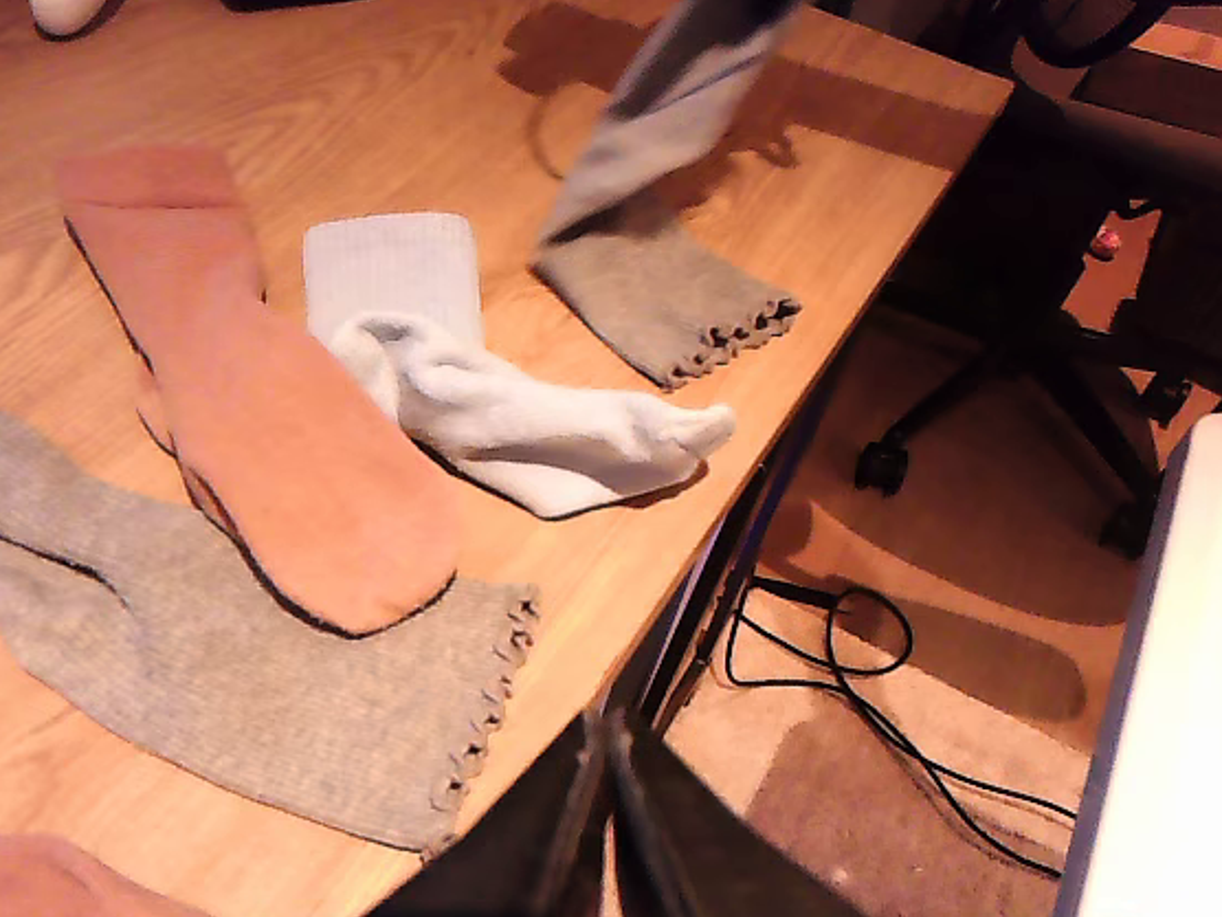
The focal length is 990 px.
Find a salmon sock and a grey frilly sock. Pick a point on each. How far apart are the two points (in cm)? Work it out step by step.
Salmon sock: pixel (260, 405), depth ≈ 32.5 cm
Grey frilly sock: pixel (207, 632), depth ≈ 29.0 cm
Difference in the image plane ≈ 7.0 cm
Depth difference = 32.5 - 29.0 = 3.5 cm
Total distance = sqrt(difference in the image plane^2 + depth difference^2) = sqrt(7.0^2 + 3.5^2) = 7.8 cm
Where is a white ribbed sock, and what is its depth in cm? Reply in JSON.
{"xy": [493, 381], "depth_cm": 33.2}
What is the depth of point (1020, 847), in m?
1.118
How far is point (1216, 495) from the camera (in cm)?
39.8
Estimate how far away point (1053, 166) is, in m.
1.381
